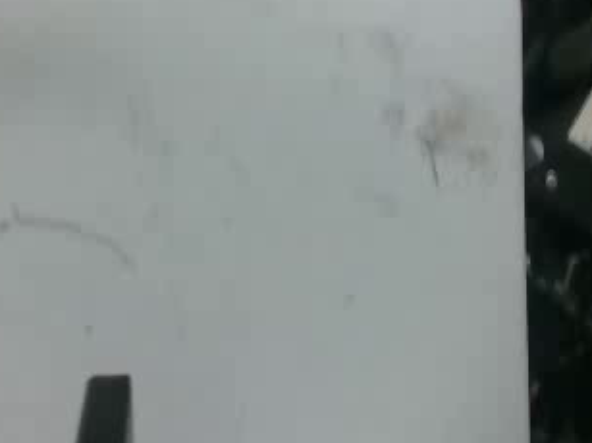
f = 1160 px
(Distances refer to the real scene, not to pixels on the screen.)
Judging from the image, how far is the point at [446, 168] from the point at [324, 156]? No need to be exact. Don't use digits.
Five centimetres
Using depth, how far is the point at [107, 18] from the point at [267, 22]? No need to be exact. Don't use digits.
Six centimetres
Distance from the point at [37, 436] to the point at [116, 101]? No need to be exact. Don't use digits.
Thirteen centimetres
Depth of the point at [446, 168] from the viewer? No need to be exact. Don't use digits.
Forty-eight centimetres
